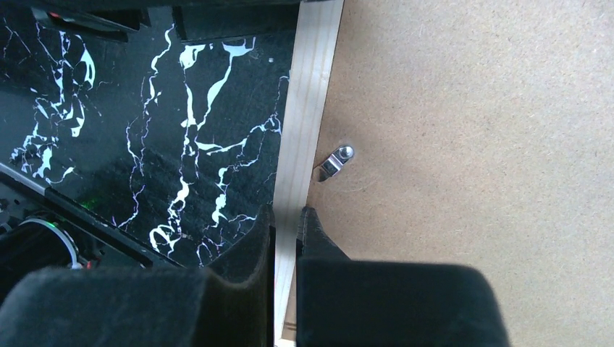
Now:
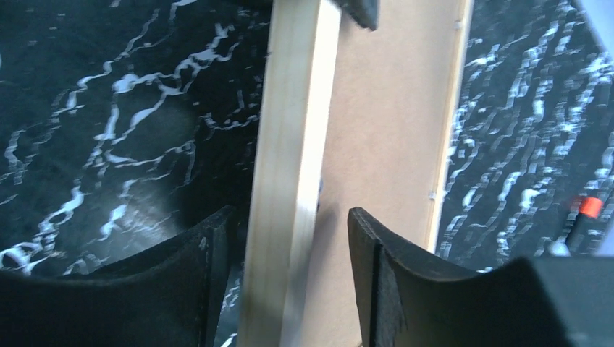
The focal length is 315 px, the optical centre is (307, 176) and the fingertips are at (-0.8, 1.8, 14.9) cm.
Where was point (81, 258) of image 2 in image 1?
[203, 241]
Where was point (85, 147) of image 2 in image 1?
[176, 136]
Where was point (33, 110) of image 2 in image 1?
[129, 105]
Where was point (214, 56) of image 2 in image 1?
out of view
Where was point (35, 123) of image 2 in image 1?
[134, 118]
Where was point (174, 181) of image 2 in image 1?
[264, 166]
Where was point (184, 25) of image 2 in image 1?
out of view
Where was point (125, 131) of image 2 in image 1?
[205, 113]
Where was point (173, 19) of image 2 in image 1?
out of view
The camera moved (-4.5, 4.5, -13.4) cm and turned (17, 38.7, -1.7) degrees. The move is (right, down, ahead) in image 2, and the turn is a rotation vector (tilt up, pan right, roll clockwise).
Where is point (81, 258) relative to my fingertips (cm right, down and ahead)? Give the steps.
In image 1: (203, 241)
Lens distortion: small
Without the rotation = (203, 241) rotated by (-17, -38.7, 1.7) degrees = (-260, 450)
Disparity in x = -260 - 81 = -341 px
Pixels from centre = -260 - 307 = -567 px
Depth = (focal length · move right - pixels from centre · move ahead) / disparity = (315 · (-4.5) - (-567) · (-13.4)) / (-341) = (-1417.5 - 7597.8) / (-341) = -9015.3 / (-341) = 26.4 cm
Right of the camera ≈ -19.2 cm
Down from the camera ≈ 7.0 cm
Offset = (right, down, depth) - fingertips = (-19.2, 7.0, 26.4) - (-0.8, 1.8, 14.9) = (-18.4, 5.2, 11.5) cm
Between the fingers? no
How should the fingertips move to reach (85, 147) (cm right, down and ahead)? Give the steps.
In image 1: (176, 136)
Lens distortion: small
Without the rotation = (176, 136) rotated by (-17, -38.7, 1.7) degrees = (-269, 229)
Disparity in x = -269 - 85 = -354 px
Pixels from centre = -269 - 307 = -576 px
Depth = (focal length · move right - pixels from centre · move ahead) / disparity = (315 · (-4.5) - (-576) · (-13.4)) / (-354) = (-1417.5 - 7718.4) / (-354) = -9135.9 / (-354) = 25.8 cm
Right of the camera ≈ -18.4 cm
Down from the camera ≈ -2.5 cm
Offset = (right, down, depth) - fingertips = (-18.4, -2.5, 25.8) - (-0.8, 1.8, 14.9) = (-17.6, -4.3, 10.9) cm
Between the fingers? no
